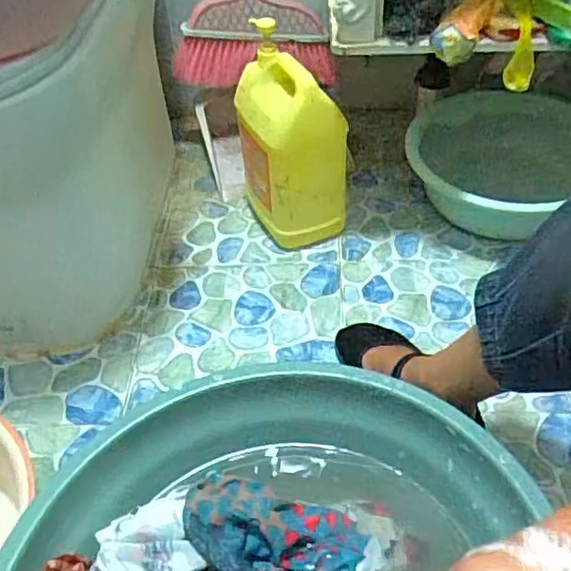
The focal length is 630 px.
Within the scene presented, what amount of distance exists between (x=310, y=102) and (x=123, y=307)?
0.46 metres

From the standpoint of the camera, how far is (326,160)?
3.329 ft

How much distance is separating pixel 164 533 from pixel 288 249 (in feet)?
1.97

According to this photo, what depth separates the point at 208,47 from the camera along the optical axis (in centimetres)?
128.2

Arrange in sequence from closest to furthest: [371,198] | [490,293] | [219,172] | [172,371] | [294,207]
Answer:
[490,293]
[172,371]
[294,207]
[371,198]
[219,172]

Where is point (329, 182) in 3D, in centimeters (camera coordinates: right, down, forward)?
(7.4, -17.1, 103.8)

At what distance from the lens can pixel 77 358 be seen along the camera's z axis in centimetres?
96.4

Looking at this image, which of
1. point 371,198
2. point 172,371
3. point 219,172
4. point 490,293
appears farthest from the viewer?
point 219,172

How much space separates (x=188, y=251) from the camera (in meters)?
1.12

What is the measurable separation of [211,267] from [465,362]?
51.2 centimetres

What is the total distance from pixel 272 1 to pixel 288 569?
1088mm

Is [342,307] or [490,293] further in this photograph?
[342,307]

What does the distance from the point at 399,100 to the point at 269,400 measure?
40.54 inches

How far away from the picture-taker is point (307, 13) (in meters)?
1.30

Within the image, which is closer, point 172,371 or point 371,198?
point 172,371

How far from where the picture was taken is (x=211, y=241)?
1.14 m

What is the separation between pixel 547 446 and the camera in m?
0.78

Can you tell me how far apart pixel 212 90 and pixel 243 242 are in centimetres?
40.5

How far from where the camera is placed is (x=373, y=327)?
3.021 ft

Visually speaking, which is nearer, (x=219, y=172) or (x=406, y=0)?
(x=406, y=0)

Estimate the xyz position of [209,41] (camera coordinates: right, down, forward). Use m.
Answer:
(-0.150, -0.488, 1.278)

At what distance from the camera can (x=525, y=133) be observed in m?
1.22

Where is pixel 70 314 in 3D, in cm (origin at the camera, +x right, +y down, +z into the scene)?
(-34.9, 4.8, 104.8)
